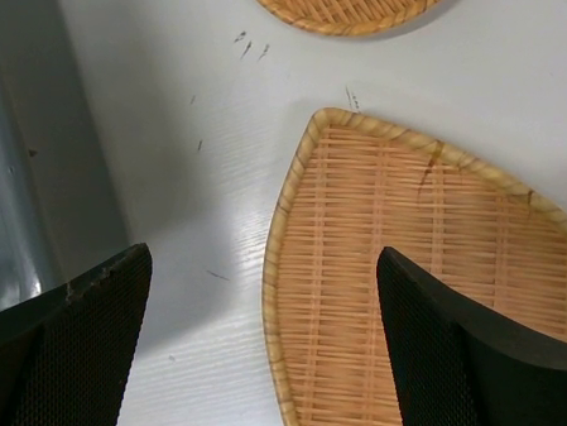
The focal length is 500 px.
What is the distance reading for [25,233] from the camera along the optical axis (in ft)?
0.789

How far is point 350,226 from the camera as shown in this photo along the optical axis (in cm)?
33.1

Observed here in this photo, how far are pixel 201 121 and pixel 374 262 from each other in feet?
0.534

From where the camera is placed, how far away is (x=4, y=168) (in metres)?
0.243

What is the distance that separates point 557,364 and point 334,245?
26.7cm

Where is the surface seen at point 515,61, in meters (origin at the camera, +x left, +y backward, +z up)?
(-0.153, -0.322, 0.100)

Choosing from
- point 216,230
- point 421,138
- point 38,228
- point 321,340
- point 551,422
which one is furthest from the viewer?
point 216,230

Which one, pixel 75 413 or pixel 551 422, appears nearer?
pixel 551 422

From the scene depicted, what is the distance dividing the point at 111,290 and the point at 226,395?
0.892 feet

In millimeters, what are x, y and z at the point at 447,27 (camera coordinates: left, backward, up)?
(-111, -331, 126)

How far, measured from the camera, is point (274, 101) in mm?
357

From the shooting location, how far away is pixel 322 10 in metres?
0.334

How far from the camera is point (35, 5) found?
1.298 feet

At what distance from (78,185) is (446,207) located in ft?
0.905

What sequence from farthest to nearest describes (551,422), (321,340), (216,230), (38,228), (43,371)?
(216,230) → (321,340) → (38,228) → (43,371) → (551,422)

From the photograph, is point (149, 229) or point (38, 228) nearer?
point (38, 228)

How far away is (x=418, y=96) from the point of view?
1.100 feet

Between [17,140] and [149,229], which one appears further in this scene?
[149,229]

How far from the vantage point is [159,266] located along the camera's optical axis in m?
0.376

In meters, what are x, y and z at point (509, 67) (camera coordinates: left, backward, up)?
(-0.149, -0.322, 0.096)

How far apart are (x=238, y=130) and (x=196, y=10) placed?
99 mm

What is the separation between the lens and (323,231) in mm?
331

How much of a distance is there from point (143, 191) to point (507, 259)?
25.9 cm
